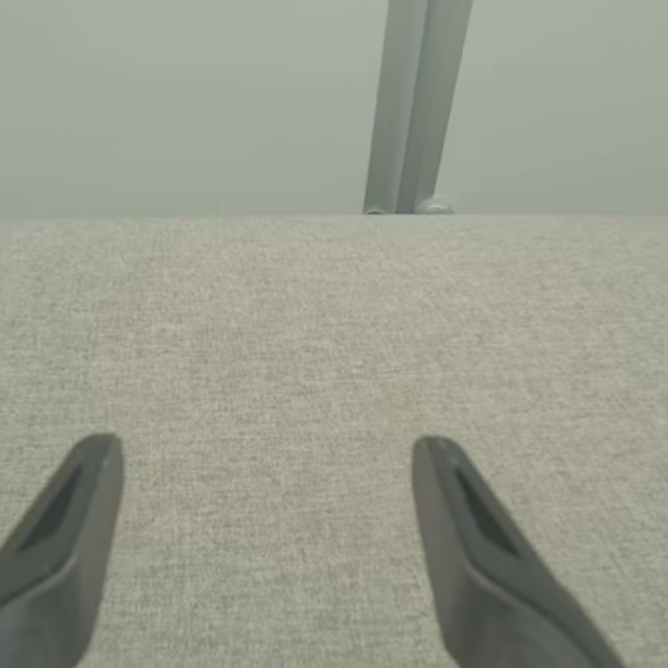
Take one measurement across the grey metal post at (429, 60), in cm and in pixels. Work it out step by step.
True size ≈ 6.8 cm
Opposite edges: (381, 55), (460, 64)
Size in the image = √((460 - 381)² + (64 - 55)²) = 80 px
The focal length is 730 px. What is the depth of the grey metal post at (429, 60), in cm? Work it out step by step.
Distance from the camera = focal length · true size / size in the image = 730 · 6.8 / 80 = 62.0 cm
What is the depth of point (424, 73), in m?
0.602
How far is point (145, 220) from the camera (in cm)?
34.0
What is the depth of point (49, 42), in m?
0.549
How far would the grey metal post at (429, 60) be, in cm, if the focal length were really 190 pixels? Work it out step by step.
Distance from the camera = focal length · true size / size in the image = 190 · 6.8 / 80 = 16.1 cm
